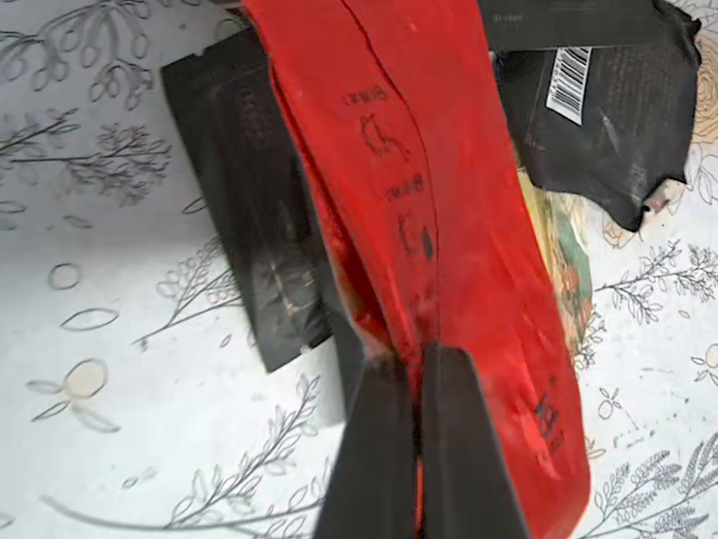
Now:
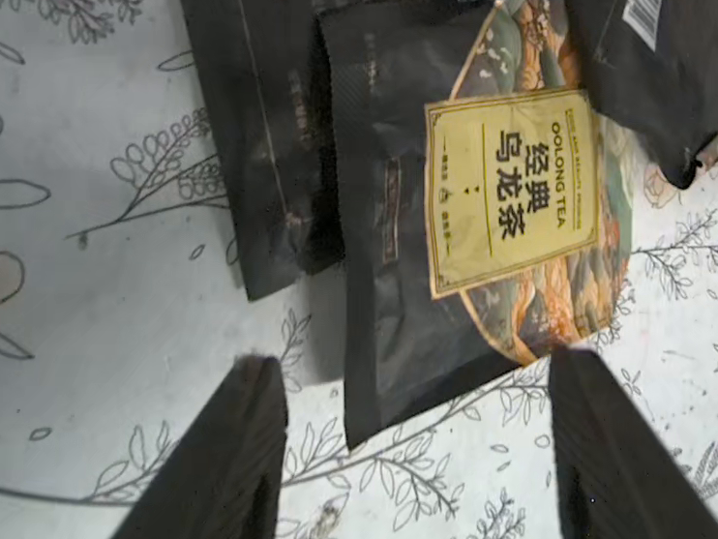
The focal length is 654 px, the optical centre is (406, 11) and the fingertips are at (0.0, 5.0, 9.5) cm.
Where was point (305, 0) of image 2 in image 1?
[283, 146]
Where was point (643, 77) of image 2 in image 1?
[575, 149]
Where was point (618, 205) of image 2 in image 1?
[573, 254]
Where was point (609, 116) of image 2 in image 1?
[548, 186]
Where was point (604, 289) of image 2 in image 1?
[568, 326]
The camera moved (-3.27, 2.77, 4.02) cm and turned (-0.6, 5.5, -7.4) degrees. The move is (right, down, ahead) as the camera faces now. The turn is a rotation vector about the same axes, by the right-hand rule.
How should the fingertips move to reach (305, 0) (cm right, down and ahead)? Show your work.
In image 1: (283, 146)
Lens distortion: small, but non-square pixels can throw off triangulation
Estimated depth ~ 12.7 cm
Right of the camera = (x - centre x) * depth / focal length = (305 - 406) * 12.7 / 654 = -2.0 cm
Down from the camera = (y - centre y) * depth / focal length = (0 - 11) * 12.7 / 654 = -0.2 cm
From the fingertips = (right, down, depth) - fingertips = (-2.0, -0.2, 12.7) - (0.0, 5.0, 9.5) = (-2.0, -5.2, 3.2) cm
Between the fingers? no
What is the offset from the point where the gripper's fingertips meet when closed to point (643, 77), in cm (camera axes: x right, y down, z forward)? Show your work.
In image 1: (575, 149)
Lens distortion: small
Corrected for the turn = (575, 149) rotated by (0.6, -5.5, 7.4) degrees = (491, 156)
Shift in x = 491 - 643 = -152 px
Pixels from centre = 491 - 406 = 85 px
Depth = (focal length * move right - pixels from centre * move ahead) / shift = (654 * (-3.27) - 85 * 4.02) / (-152) = (-2138.58 - 341.7) / (-152) = -2480.28 / (-152) = 16.3 cm
Right of the camera = (x - centre x) * depth / focal length = (643 - 406) * 16.3 / 654 = 5.9 cm
Down from the camera = (y - centre y) * depth / focal length = (77 - 11) * 16.3 / 654 = 1.6 cm
From the fingertips = (right, down, depth) - fingertips = (5.9, 1.6, 16.3) - (0.0, 5.0, 9.5) = (5.9, -3.4, 6.8) cm
Between the fingers? no
